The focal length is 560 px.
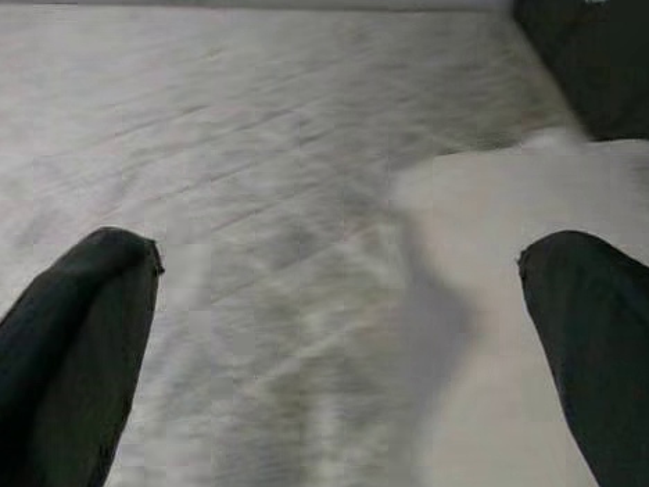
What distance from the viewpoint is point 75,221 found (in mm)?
674

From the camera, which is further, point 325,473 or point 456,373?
point 325,473

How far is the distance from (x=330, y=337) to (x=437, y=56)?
2.259 feet

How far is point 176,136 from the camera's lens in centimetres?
82.9

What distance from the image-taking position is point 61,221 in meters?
0.674

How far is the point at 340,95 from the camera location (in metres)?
0.931

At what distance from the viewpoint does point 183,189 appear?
72.7cm

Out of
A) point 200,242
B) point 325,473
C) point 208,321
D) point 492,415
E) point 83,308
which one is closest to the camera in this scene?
point 83,308

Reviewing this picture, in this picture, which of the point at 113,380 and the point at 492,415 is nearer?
the point at 113,380

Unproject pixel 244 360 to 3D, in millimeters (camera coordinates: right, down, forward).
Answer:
(-74, 107, 527)

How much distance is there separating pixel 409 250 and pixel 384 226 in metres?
0.184

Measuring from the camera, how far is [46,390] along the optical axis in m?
0.062

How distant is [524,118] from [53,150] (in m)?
0.706

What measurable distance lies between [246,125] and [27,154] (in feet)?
1.048

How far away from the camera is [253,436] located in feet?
1.541

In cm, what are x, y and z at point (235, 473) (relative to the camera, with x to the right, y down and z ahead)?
(-6.9, 17.8, 44.5)

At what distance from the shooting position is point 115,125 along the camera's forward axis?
0.853 meters

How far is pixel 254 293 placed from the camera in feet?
1.933

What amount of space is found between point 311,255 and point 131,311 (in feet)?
1.796

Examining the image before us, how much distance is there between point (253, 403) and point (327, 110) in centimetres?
53.2

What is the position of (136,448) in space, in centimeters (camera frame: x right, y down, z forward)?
(-15.1, 16.4, 45.6)

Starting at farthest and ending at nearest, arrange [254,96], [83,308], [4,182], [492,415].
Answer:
[254,96] → [4,182] → [492,415] → [83,308]

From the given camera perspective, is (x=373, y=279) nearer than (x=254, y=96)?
Yes
